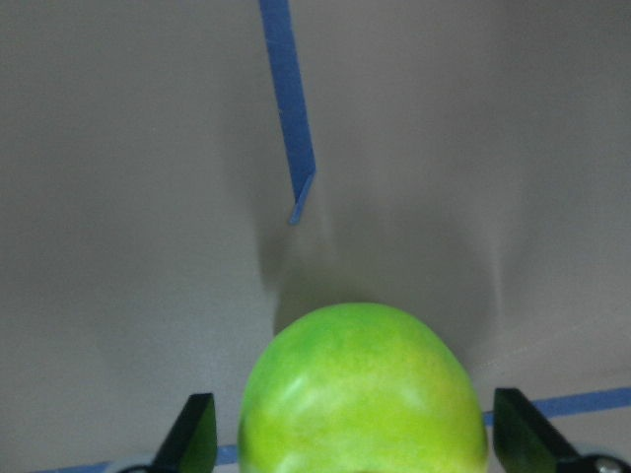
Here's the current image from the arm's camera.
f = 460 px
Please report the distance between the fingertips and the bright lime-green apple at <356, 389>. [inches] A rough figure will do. 1 in
